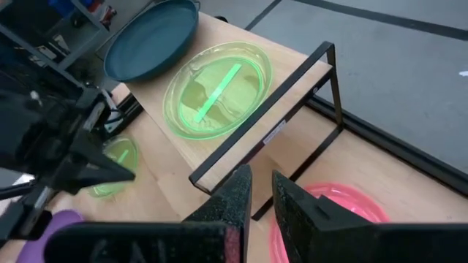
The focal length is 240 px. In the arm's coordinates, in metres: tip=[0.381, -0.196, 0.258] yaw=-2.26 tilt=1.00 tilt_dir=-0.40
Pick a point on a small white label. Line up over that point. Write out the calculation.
Small white label: pixel (281, 124)
Where the gripper would land: (325, 246)
Error right in the image ≈ -0.010 m
Error up in the image ≈ 0.107 m
Image right, in the arm's axes = (cos(yaw), sin(yaw)) = (cos(-2.26), sin(-2.26)) = (-0.636, -0.772)
Image up, in the arm's axes = (-sin(yaw), cos(yaw)) = (0.772, -0.636)
Move = error right * image right + error up * image up = -0.010 * (-0.636, -0.772) + 0.107 * (0.772, -0.636) = (0.089, -0.060) m
New position = tip + move = (0.381, -0.196) + (0.089, -0.060) = (0.470, -0.256) m
Distance to move = sqrt(0.089^2 + (-0.060)^2) = 0.107 m
Lined up already (within 0.02 m)? 0.107 >= 0.02, so no
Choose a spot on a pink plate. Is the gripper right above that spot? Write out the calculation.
Pink plate: pixel (345, 196)
Where the gripper would land: (325, 246)
Error right in the image ≈ 0.039 m
Error up in the image ≈ 0.062 m
Image right, in the arm's axes = (cos(yaw), sin(yaw)) = (cos(-2.26), sin(-2.26)) = (-0.636, -0.772)
Image up, in the arm's axes = (-sin(yaw), cos(yaw)) = (0.772, -0.636)
Move = error right * image right + error up * image up = 0.039 * (-0.636, -0.772) + 0.062 * (0.772, -0.636) = (0.023, -0.070) m
New position = tip + move = (0.381, -0.196) + (0.023, -0.070) = (0.404, -0.266) m
Distance to move = sqrt(0.023^2 + (-0.070)^2) = 0.074 m
Lined up (within 0.02 m)? 0.074 >= 0.02, so no
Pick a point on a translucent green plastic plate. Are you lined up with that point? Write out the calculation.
Translucent green plastic plate: pixel (216, 92)
Where the gripper would land: (325, 246)
Error right in the image ≈ -0.088 m
Error up in the image ≈ 0.175 m
Image right, in the arm's axes = (cos(yaw), sin(yaw)) = (cos(-2.26), sin(-2.26)) = (-0.636, -0.772)
Image up, in the arm's axes = (-sin(yaw), cos(yaw)) = (0.772, -0.636)
Move = error right * image right + error up * image up = -0.088 * (-0.636, -0.772) + 0.175 * (0.772, -0.636) = (0.191, -0.043) m
New position = tip + move = (0.381, -0.196) + (0.191, -0.043) = (0.572, -0.239) m
Distance to move = sqrt(0.191^2 + (-0.043)^2) = 0.196 m
Lined up (within 0.02 m)? 0.196 >= 0.02, so no
